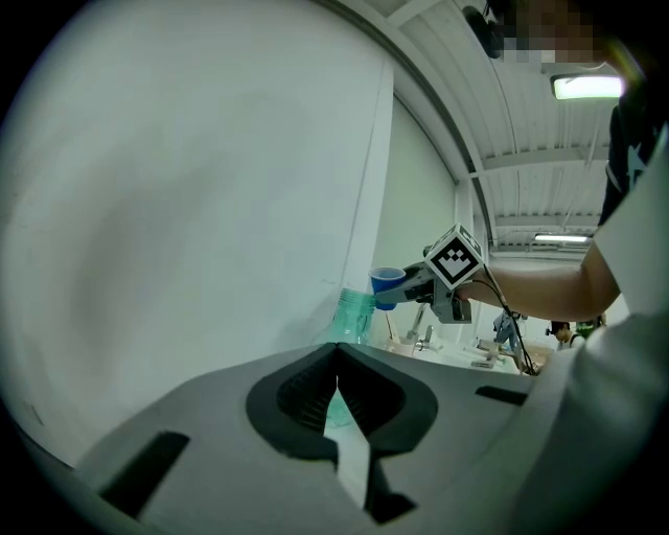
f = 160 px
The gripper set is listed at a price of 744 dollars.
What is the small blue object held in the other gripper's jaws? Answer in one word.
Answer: Cup
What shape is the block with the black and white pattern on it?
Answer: A cube
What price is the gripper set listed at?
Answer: 744 dollars
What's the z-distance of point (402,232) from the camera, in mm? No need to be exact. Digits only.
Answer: 778
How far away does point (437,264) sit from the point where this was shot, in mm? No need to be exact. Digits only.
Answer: 203
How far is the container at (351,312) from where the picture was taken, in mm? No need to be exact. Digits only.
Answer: 244
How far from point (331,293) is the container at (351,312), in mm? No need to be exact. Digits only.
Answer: 132
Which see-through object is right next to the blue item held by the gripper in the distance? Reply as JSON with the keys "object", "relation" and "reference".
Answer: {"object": "clear greenish bottle", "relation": "next to", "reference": "blue cup"}
